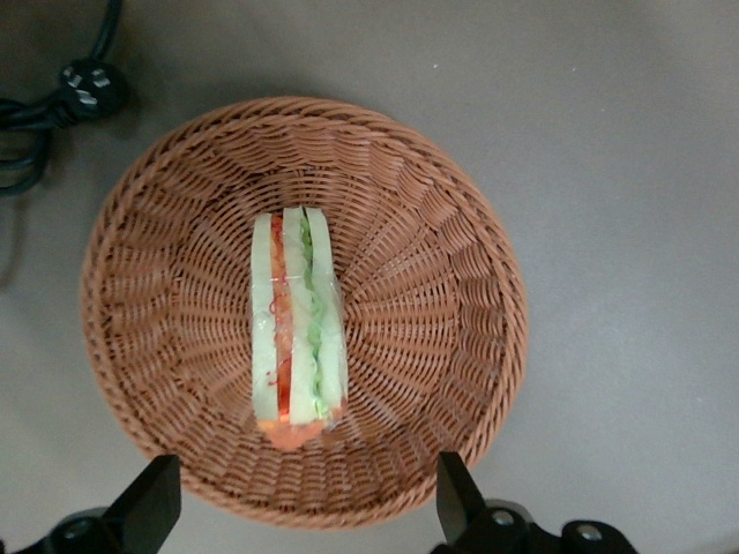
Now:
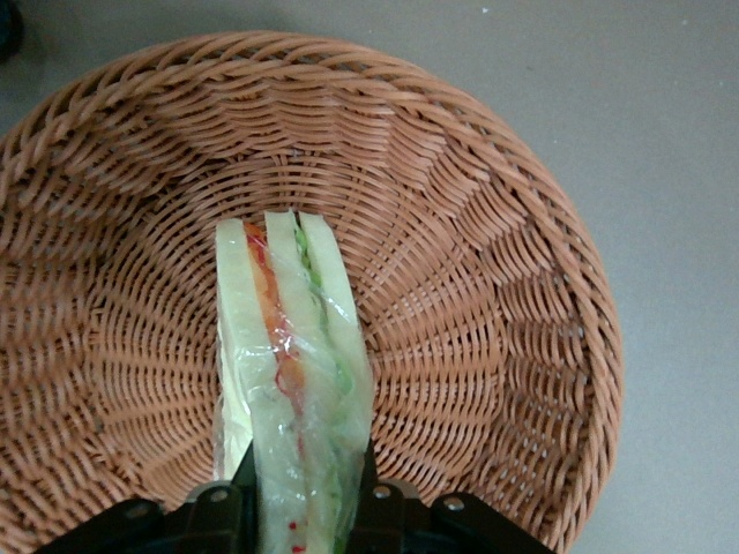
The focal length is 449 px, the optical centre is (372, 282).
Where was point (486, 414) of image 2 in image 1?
[447, 347]
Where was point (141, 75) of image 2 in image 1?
[213, 126]
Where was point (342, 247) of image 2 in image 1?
[340, 230]
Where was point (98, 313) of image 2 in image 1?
[178, 280]
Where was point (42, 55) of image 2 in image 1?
[139, 108]
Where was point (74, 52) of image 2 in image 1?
[159, 105]
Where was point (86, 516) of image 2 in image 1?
[173, 418]
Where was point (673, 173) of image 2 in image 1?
[574, 173]
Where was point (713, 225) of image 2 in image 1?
[604, 209]
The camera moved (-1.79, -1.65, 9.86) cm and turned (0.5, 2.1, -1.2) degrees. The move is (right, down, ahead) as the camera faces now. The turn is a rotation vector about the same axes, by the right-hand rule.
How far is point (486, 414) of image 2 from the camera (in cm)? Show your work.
Same point in image 1: (447, 347)
Lens distortion: small
Corrected for the turn = (447, 347) rotated by (-0.5, -2.1, 1.2) degrees = (429, 352)
Disparity in y = 352 - 414 = -62 px
Pixels from centre = 352 - 282 = 70 px
Depth = (focal length · move down - pixels from centre · move ahead) / disparity = (449 · (-1.65) - 70 · 9.86) / (-62) = (-740.85 - 690.2) / (-62) = -1431.05 / (-62) = 23.1 cm
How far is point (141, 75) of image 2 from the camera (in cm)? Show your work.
Same point in image 1: (213, 126)
Lens distortion: small
Corrected for the turn = (213, 126) rotated by (-0.5, -2.1, 1.2) degrees = (198, 125)
Disparity in x = 198 - 141 = 57 px
Pixels from centre = 198 - 372 = -174 px
Depth = (focal length · move right - pixels from centre · move ahead) / disparity = (449 · (-1.79) - (-174) · 9.86) / 57 = (-803.71 - (-1715.64)) / 57 = 911.93 / 57 = 16.0 cm
